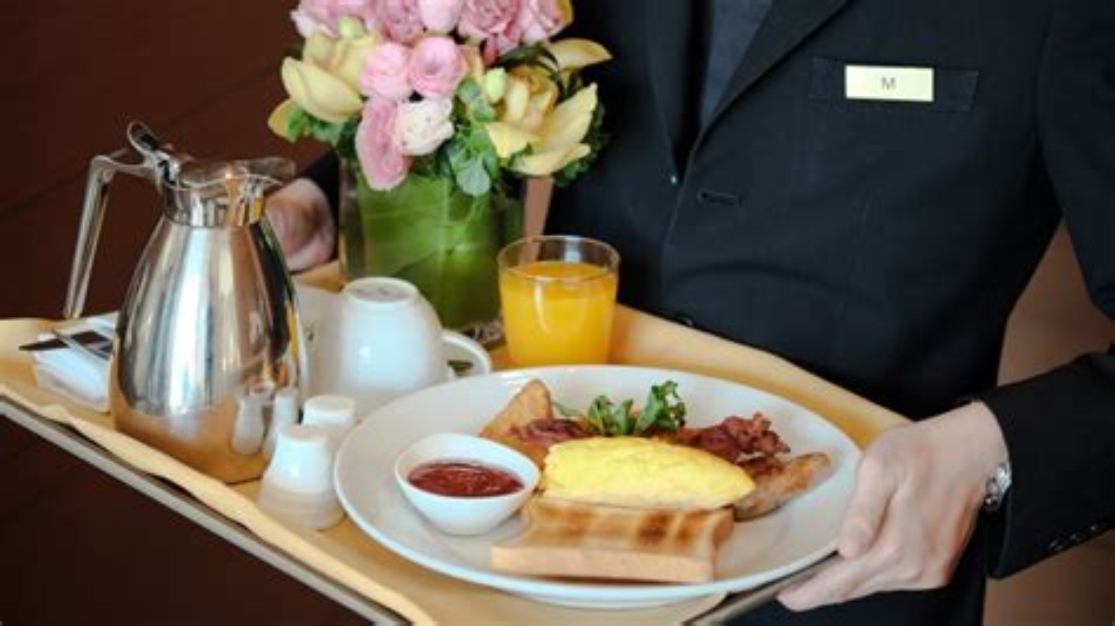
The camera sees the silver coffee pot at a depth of 1.5m.
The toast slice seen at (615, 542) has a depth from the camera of 1.4m.
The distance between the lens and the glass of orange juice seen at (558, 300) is 1.7m.
